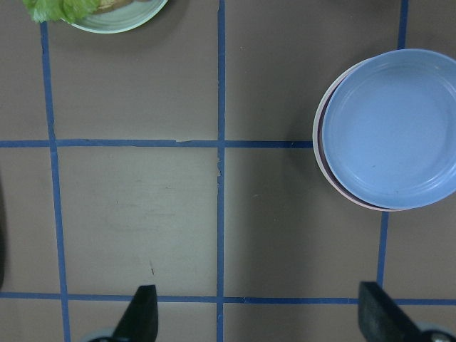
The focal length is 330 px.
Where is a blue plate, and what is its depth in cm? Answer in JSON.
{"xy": [388, 131], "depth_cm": 45.8}
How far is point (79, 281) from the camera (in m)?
0.51
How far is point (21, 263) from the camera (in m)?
0.51
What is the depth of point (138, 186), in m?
0.48
